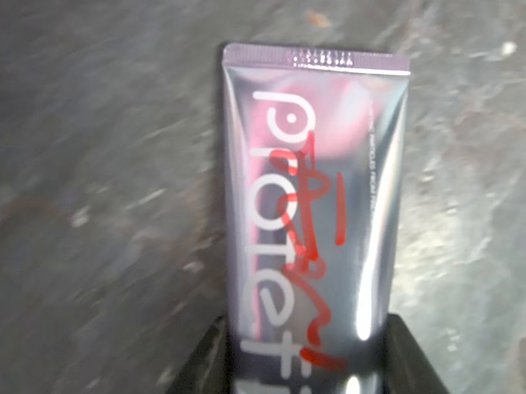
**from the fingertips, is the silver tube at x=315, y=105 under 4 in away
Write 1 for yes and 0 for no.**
1

